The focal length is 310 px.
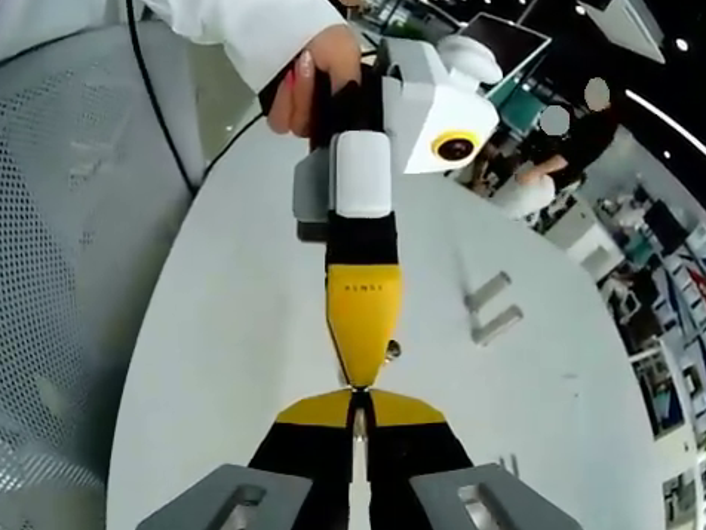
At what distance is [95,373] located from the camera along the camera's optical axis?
15.8cm

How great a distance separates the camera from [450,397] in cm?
27.5

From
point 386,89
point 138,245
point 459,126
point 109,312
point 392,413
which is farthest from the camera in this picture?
point 138,245

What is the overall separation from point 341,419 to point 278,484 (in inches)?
1.42

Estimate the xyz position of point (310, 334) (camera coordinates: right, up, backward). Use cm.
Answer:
(-3.3, -5.6, -24.6)

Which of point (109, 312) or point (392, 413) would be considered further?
point (109, 312)

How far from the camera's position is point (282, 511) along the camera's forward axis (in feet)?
0.15

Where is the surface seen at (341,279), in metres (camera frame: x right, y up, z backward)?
(-0.004, -0.005, -0.107)

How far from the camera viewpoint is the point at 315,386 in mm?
220

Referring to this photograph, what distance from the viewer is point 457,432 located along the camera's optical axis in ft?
0.83

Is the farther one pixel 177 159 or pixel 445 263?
pixel 445 263

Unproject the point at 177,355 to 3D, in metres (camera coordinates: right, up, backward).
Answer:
(-0.116, -0.062, -0.181)

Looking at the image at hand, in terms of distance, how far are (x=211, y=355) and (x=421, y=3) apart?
4901 millimetres

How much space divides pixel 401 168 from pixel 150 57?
208 mm

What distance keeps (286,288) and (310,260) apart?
0.04m

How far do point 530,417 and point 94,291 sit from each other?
0.47m

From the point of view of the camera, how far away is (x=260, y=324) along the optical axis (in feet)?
0.76

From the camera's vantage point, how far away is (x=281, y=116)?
15.1 centimetres

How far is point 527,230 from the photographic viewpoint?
0.74 m

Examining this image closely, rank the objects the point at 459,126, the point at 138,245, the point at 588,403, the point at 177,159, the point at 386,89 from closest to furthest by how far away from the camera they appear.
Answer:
the point at 386,89 < the point at 459,126 < the point at 138,245 < the point at 177,159 < the point at 588,403

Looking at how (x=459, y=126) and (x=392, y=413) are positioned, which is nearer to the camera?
(x=392, y=413)

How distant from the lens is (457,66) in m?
0.14

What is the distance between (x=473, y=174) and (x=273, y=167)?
2.09 meters
